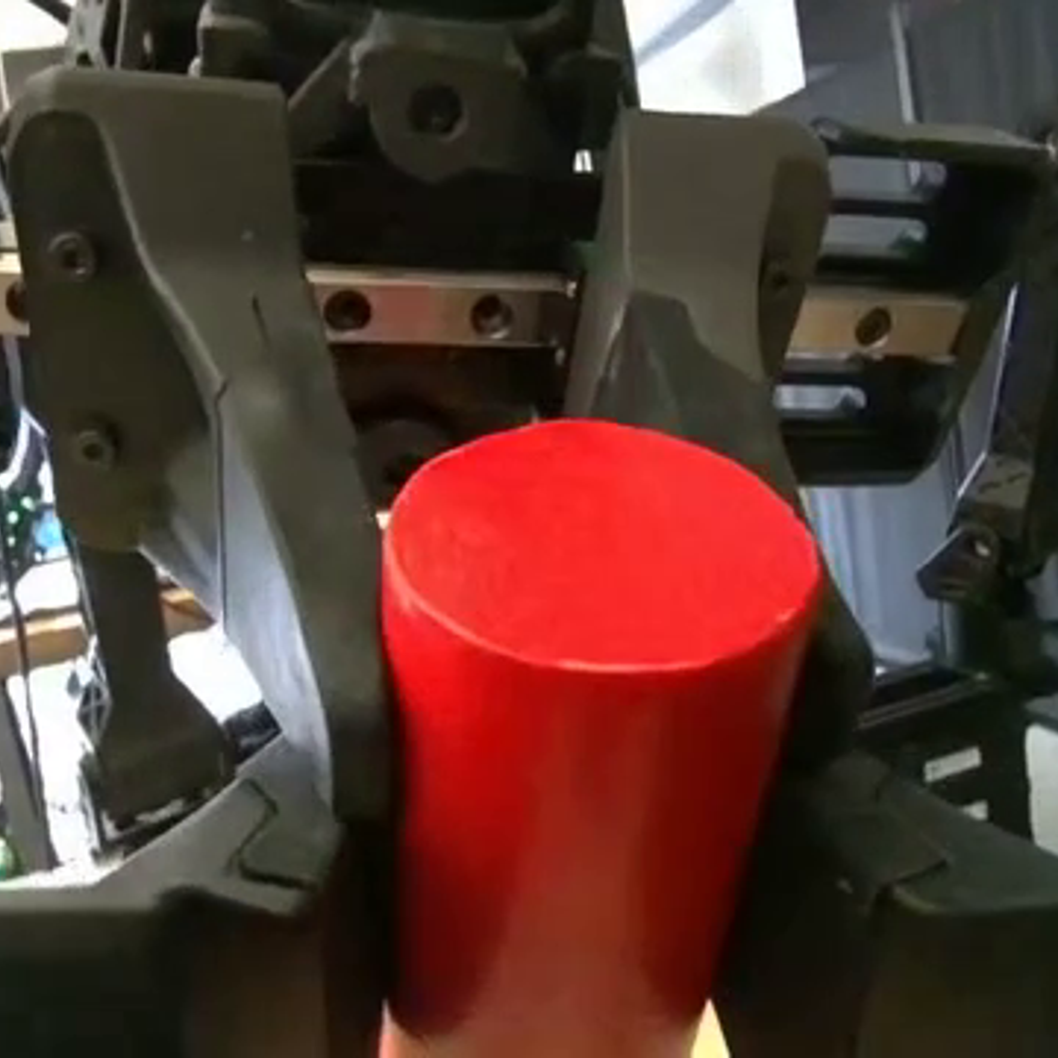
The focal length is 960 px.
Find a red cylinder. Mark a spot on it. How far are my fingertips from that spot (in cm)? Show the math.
Where the fingertips would meet: pixel (527, 704), depth ~ 11.0 cm
Red cylinder: pixel (601, 568), depth ~ 6.1 cm
Ahead = object depth - fingertip depth = 6.1 - 11.0 = -4.9 cm
Right of the fingertips ~ 0.0 cm
Down from the fingertips ~ -1.7 cm
Straight-line distance = sqrt(ahead**2 + right**2 + down**2) = sqrt((-4.9)**2 + 0.0**2 + (-1.7)**2) = 5.2 cm
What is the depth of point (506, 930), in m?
0.069
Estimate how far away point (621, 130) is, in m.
0.115
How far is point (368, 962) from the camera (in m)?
0.076
